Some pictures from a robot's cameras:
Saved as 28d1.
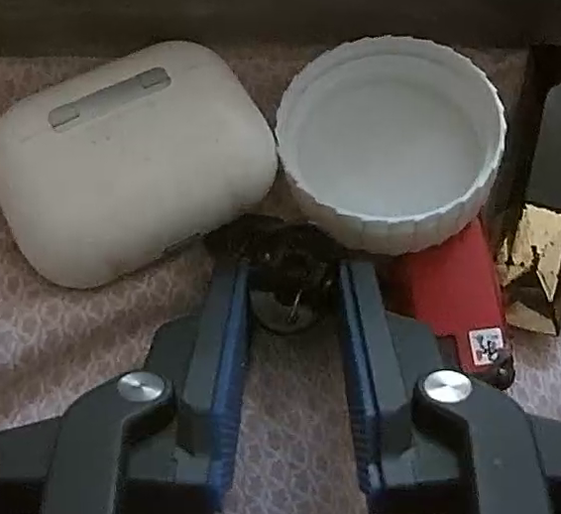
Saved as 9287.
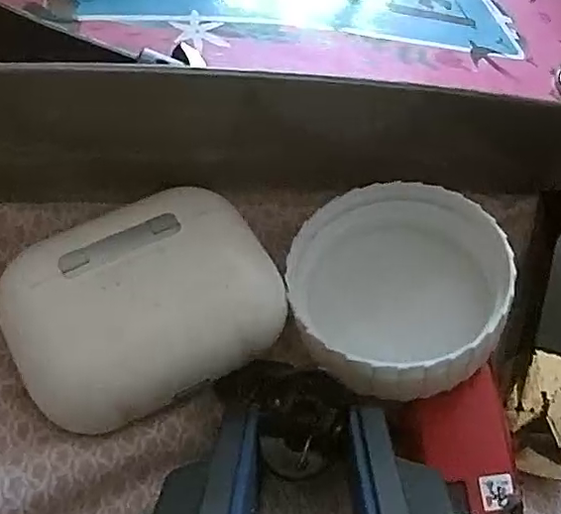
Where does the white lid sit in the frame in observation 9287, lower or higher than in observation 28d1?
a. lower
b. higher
a. lower

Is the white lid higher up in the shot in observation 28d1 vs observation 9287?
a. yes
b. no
a. yes

